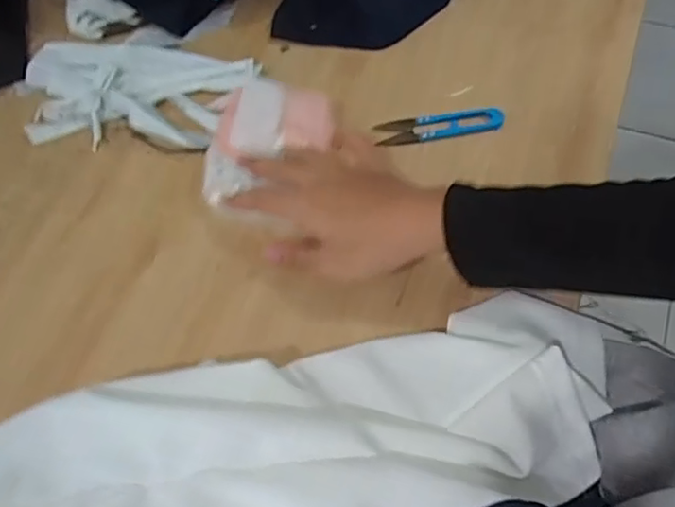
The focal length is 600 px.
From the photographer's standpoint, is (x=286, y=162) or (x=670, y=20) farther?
(x=670, y=20)

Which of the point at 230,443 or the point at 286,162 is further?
the point at 286,162

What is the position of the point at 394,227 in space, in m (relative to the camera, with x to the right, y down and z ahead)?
(0.040, -0.018, 0.422)

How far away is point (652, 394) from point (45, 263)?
0.52m

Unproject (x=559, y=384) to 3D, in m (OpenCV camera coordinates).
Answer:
(0.155, 0.092, 0.420)

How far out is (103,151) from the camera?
58.7 centimetres

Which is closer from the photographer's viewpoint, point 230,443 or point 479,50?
point 230,443

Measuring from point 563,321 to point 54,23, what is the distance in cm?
61.9

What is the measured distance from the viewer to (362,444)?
378 mm

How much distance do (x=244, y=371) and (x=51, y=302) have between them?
0.700 feet

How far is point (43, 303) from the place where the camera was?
20.39 inches

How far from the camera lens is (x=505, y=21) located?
64.3 centimetres

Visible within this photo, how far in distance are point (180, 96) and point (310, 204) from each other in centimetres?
23.4

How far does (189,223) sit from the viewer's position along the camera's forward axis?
21.25 inches

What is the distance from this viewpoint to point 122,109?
1.995ft

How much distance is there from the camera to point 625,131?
5.082 ft

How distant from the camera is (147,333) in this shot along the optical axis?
496mm

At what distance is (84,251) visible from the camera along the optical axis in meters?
0.54

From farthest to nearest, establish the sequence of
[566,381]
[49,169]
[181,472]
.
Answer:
[49,169] > [566,381] > [181,472]

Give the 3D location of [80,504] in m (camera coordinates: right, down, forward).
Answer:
(-0.160, 0.156, 0.374)

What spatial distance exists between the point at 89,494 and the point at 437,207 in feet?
0.96

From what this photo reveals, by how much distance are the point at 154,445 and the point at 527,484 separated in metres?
0.24

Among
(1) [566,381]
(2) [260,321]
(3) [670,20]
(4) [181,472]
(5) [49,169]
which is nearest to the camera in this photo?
(4) [181,472]
